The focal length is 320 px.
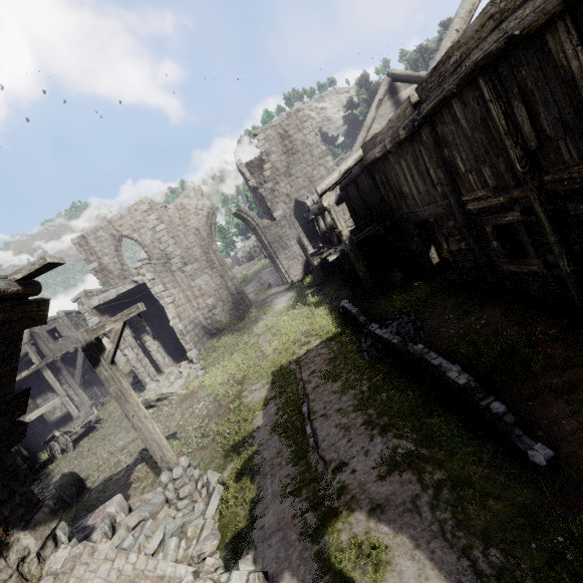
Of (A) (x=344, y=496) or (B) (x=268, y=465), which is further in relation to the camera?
(B) (x=268, y=465)

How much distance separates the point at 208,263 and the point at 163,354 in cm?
706

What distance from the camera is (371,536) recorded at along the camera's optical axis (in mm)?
4698

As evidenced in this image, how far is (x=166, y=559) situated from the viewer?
20.3 ft

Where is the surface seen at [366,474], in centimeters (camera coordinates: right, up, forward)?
(132, -319, 569)

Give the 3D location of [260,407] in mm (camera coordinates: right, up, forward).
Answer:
(-935, -3513, 9903)

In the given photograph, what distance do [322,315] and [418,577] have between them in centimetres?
1074

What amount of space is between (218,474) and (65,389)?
76.1 ft

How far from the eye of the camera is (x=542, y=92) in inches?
190

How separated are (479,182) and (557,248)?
7.41ft

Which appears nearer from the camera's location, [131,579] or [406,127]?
[131,579]

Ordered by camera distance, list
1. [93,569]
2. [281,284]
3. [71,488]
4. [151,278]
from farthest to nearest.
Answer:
[281,284] → [151,278] → [71,488] → [93,569]

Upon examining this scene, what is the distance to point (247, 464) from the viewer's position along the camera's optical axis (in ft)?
25.7

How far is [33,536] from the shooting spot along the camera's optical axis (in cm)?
526

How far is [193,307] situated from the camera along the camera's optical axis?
2303 centimetres

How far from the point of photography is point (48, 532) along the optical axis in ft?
18.1

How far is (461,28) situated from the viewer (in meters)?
7.62

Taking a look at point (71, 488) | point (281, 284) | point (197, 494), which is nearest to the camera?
point (197, 494)

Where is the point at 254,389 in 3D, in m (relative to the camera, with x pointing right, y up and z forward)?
(-1.30, -3.44, 11.46)

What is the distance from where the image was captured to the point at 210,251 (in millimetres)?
23598

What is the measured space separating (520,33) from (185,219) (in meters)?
22.0

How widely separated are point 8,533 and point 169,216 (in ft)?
68.8

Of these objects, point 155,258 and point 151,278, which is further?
point 155,258
